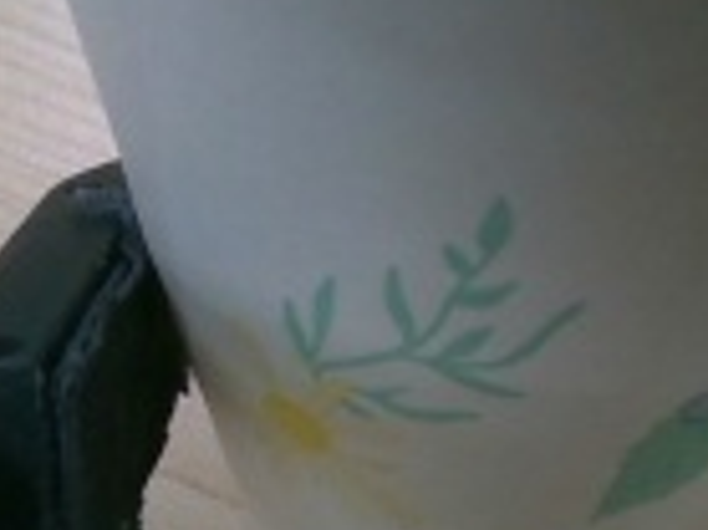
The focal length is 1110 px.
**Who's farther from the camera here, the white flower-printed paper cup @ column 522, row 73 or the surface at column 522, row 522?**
the surface at column 522, row 522

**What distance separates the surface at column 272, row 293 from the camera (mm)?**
66 mm

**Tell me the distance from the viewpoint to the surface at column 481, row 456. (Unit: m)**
0.070 m

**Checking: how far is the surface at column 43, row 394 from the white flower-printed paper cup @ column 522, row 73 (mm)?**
37 mm

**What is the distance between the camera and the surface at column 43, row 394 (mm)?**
69 mm

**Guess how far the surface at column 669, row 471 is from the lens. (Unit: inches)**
2.9 in

